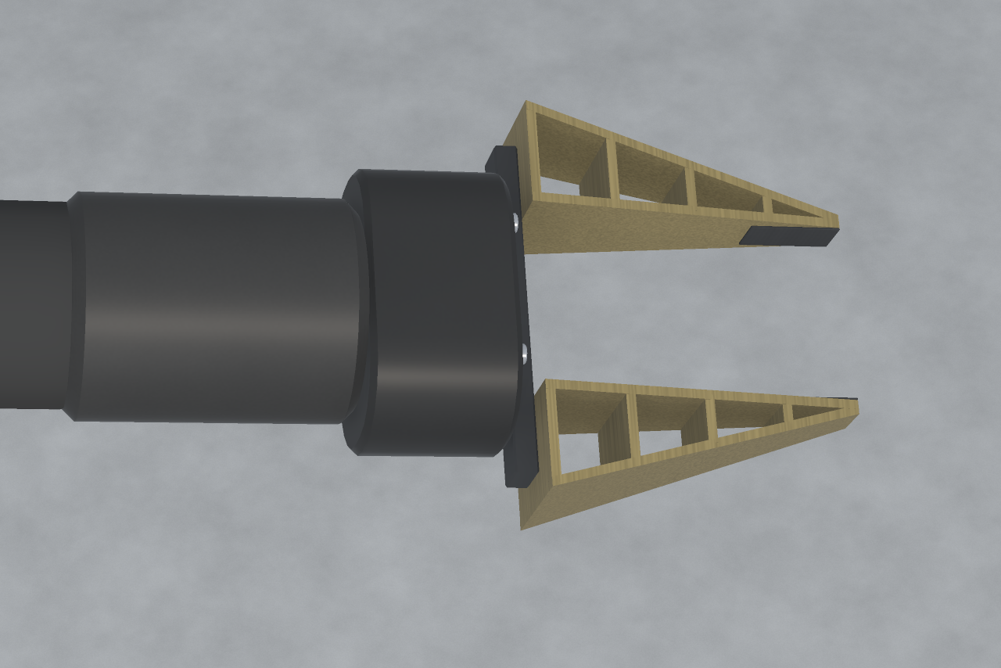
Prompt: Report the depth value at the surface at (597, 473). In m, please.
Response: 0.75 m.

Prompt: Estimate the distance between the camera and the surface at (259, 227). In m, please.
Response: 0.74 m.

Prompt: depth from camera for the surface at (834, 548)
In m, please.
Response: 2.15 m.

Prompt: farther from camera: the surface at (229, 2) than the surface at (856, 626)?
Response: Yes.

